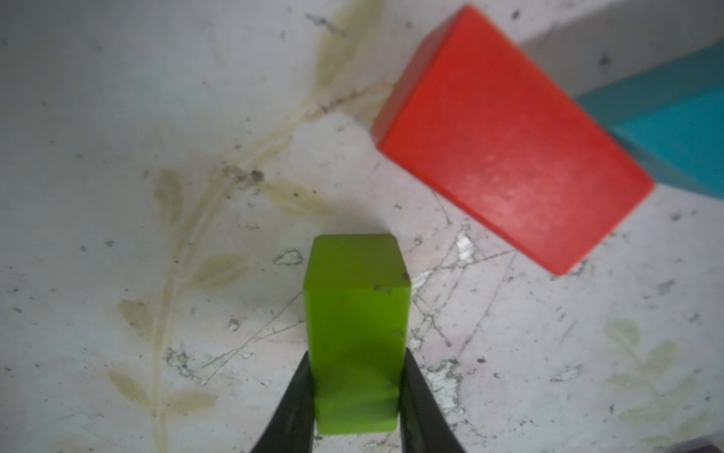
Can you estimate how wide the green brick actually is? (Unit: centimetres) No need to be exact. 3 centimeters.
What's the 3D distance the green brick at (x=358, y=279) to the red block at (x=479, y=125)? (Unit: centimetres) No need to be exact. 5 centimeters.
